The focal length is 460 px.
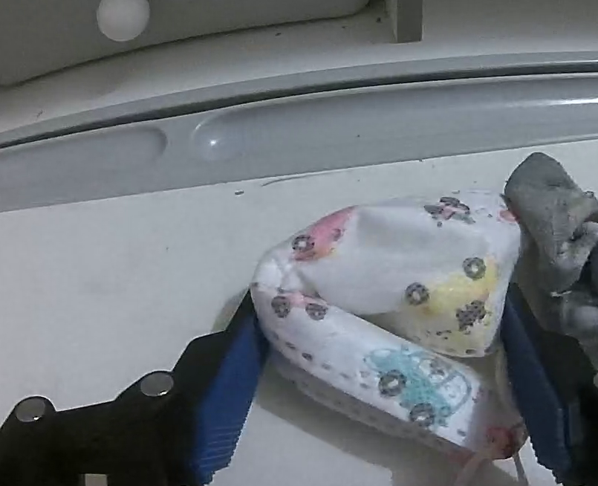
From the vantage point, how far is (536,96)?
16.2cm

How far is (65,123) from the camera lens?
0.20 metres

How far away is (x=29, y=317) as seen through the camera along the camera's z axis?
14.7 centimetres

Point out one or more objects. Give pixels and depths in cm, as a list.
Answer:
- printed face mask [393,302]: 10.4 cm

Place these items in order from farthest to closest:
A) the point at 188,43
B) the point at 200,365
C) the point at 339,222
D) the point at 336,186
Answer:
the point at 188,43
the point at 336,186
the point at 339,222
the point at 200,365

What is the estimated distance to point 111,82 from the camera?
19.6 centimetres

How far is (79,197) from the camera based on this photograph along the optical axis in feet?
0.56

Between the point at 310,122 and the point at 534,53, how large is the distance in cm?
10.8

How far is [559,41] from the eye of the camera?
0.572ft

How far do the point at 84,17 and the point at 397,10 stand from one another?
5.84 inches

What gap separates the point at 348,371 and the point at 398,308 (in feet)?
0.06

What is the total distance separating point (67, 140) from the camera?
0.626ft

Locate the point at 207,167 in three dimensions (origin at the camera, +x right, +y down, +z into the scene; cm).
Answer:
(-3.5, -2.8, 16.9)

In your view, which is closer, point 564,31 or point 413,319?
point 413,319

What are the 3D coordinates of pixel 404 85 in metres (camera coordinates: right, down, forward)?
(0.042, -0.064, 0.173)

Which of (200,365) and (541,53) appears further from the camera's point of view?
(541,53)

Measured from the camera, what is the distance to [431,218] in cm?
10.6

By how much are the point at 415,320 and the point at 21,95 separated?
9.08 inches
